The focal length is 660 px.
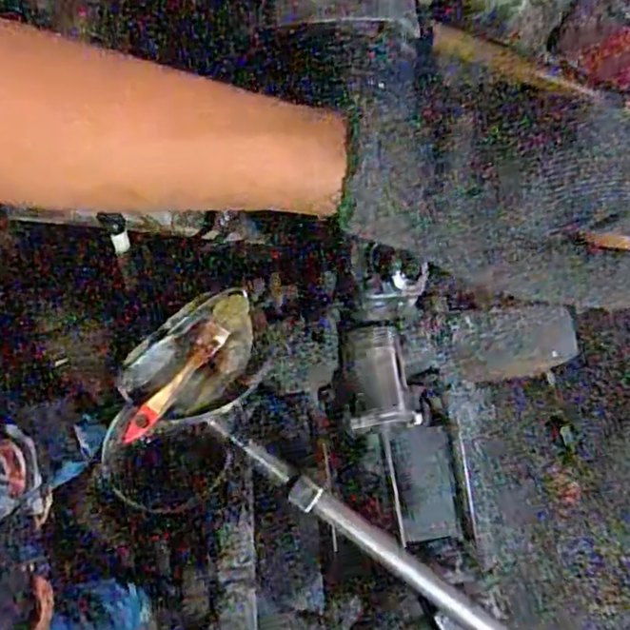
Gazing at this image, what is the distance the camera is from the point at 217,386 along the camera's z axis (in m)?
0.636

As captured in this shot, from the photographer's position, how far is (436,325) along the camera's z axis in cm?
67.2

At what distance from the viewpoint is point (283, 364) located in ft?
2.136

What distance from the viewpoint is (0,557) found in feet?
1.391

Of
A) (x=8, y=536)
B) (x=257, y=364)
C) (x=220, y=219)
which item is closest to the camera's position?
(x=8, y=536)

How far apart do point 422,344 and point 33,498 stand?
1.232 ft

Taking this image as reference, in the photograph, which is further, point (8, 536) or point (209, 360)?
point (209, 360)

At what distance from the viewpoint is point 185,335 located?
655 millimetres

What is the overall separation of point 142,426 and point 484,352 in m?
0.351

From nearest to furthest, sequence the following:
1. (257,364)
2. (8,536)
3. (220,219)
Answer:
(8,536) < (257,364) < (220,219)

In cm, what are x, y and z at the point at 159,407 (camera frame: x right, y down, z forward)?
(-14.4, 8.6, 61.1)

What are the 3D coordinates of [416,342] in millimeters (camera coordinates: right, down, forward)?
(102, 27, 661)

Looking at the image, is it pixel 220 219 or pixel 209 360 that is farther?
pixel 220 219

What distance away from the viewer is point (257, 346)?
649 mm

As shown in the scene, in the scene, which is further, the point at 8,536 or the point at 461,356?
the point at 461,356

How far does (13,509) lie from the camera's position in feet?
1.508

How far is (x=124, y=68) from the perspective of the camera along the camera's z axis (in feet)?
0.945

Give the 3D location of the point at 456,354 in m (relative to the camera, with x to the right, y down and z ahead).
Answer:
(0.145, 0.041, 0.678)

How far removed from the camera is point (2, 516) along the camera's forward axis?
0.441m

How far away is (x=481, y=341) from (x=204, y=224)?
0.350 meters

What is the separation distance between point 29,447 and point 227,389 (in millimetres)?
188

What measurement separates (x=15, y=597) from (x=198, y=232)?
460mm

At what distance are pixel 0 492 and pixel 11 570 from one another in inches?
2.04
